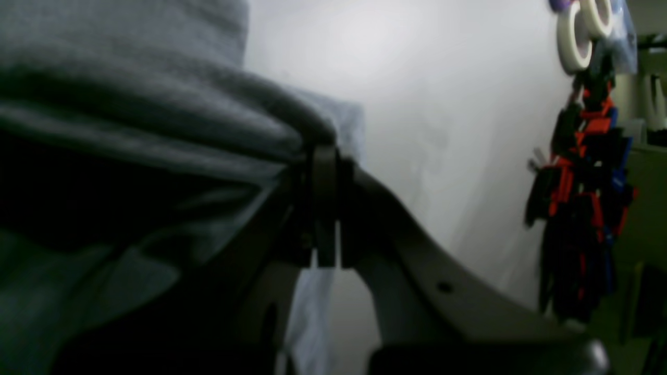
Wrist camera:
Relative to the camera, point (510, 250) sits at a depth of 42.0 cm.
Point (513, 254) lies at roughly 42.8 cm from the camera.
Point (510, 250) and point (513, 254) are 1.4 cm apart.
